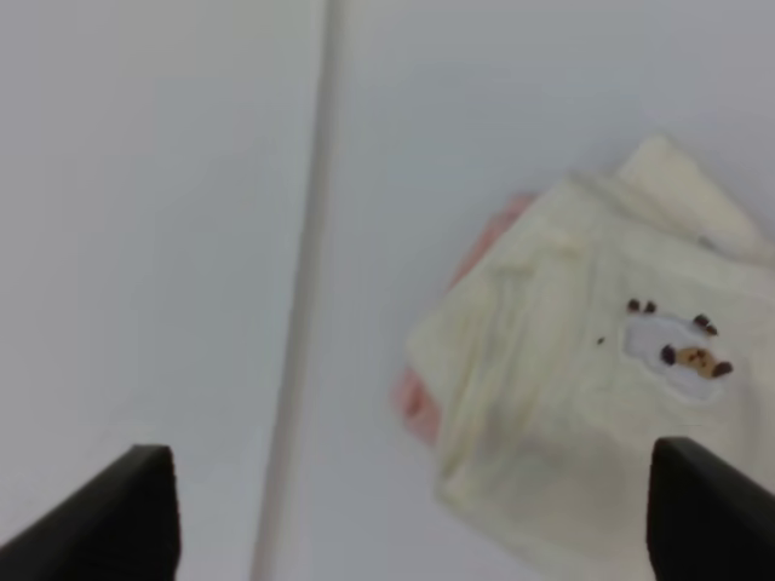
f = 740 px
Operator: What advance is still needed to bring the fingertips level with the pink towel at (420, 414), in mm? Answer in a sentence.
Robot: The axial distance from the jaws to the pink towel at (420, 414) is 173 millimeters.
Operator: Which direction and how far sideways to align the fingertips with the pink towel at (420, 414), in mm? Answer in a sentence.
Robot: With respect to the gripper tips, the lateral displacement of the pink towel at (420, 414) is 16 millimeters right.
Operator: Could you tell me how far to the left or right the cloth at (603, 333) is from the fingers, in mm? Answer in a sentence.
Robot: Centering the tool tip on the cloth at (603, 333) calls for a sideways translation of 81 millimeters right.
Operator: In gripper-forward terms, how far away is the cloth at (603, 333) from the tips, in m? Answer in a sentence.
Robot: For the fingertips to be even with the cloth at (603, 333), the arm must advance 0.145 meters.
